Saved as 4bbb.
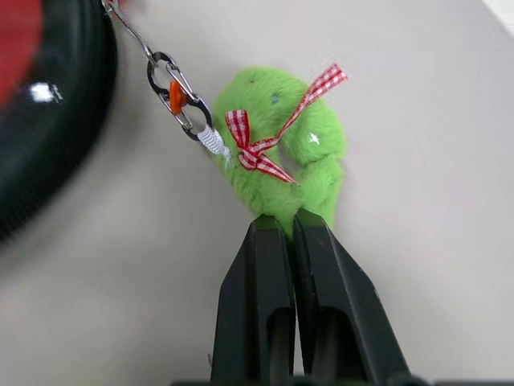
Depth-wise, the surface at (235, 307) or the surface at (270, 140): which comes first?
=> The surface at (235, 307).
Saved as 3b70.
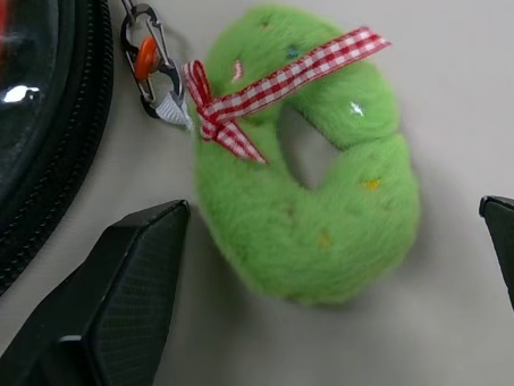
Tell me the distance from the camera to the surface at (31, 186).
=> About 0.097 m.
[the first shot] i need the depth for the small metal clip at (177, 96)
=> About 0.116 m.
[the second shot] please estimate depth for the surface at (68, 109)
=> About 0.103 m.
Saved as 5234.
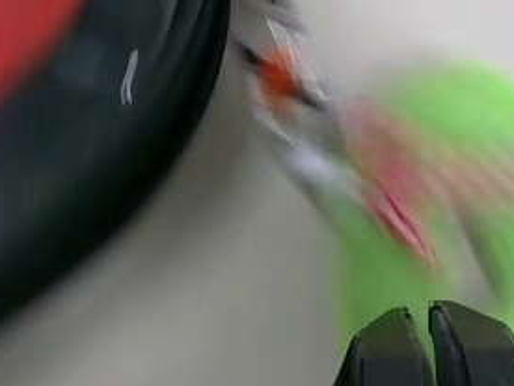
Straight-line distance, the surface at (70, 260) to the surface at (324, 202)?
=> About 0.047 m.
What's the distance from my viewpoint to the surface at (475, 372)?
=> About 0.071 m.
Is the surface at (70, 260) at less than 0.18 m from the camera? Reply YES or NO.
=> YES.
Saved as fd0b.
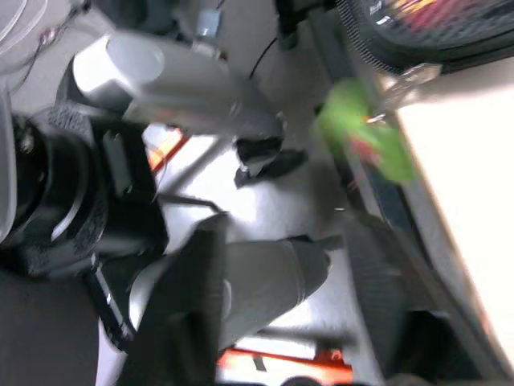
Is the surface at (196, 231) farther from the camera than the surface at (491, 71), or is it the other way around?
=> The surface at (491, 71).
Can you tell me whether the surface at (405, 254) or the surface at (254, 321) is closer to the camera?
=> The surface at (405, 254).
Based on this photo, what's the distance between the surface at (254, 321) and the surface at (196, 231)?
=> About 0.245 m.
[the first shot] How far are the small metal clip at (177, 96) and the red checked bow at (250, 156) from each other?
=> About 0.038 m.
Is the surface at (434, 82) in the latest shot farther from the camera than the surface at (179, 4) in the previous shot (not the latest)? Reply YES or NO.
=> YES.
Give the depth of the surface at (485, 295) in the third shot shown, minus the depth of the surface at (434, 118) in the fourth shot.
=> -0.034 m.
